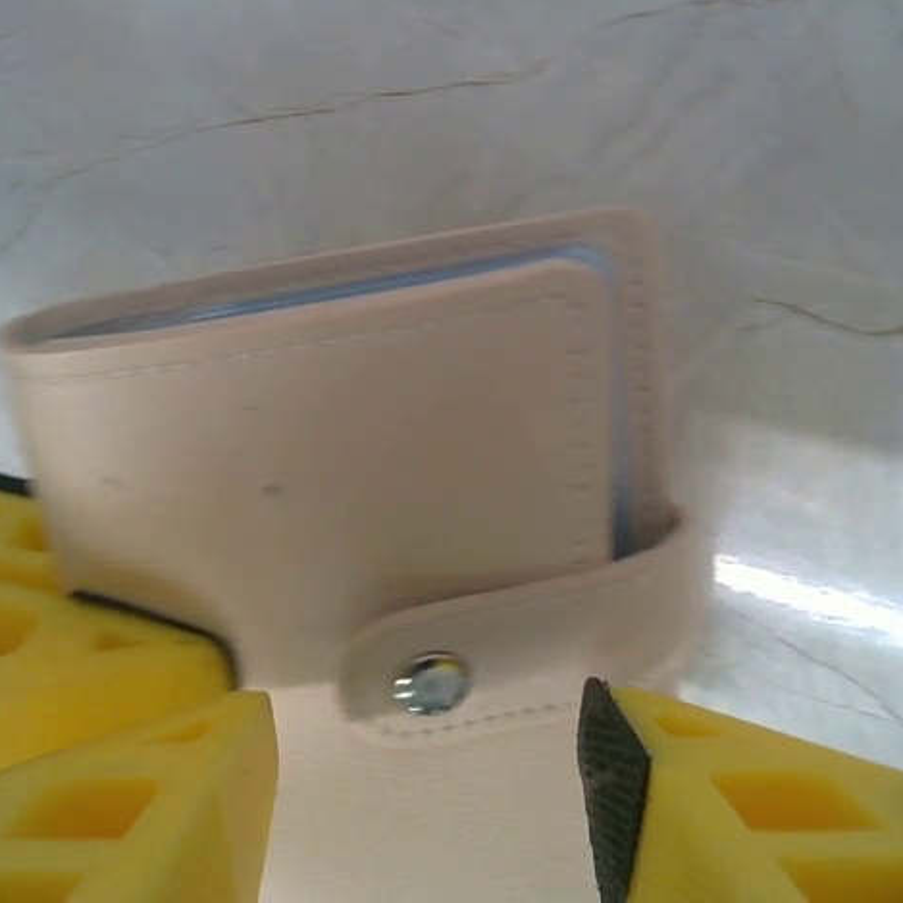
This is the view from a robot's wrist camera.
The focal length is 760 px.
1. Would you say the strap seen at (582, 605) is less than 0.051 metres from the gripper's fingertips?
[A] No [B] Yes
B
